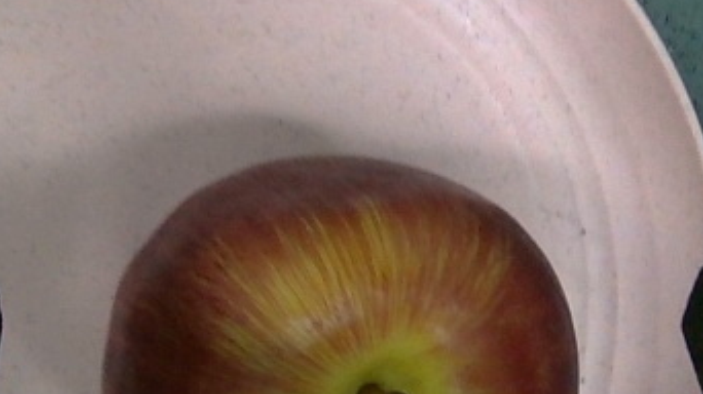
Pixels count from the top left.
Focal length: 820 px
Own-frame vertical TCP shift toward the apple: down
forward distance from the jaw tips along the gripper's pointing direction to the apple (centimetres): 0.6
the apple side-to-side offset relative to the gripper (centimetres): 0.2 right
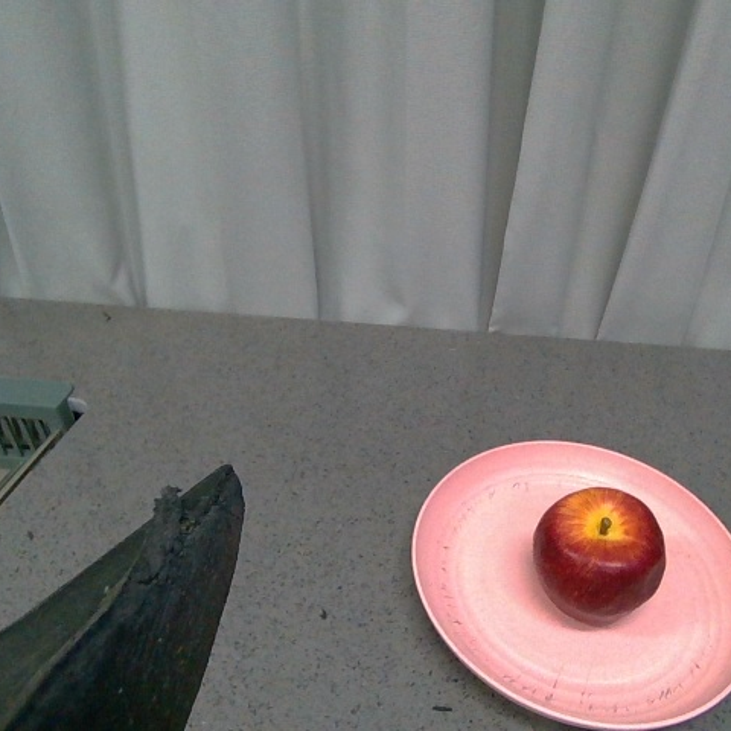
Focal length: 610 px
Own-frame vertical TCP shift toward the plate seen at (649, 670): down
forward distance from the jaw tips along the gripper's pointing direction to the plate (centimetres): 14.7
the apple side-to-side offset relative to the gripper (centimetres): 8.8 right
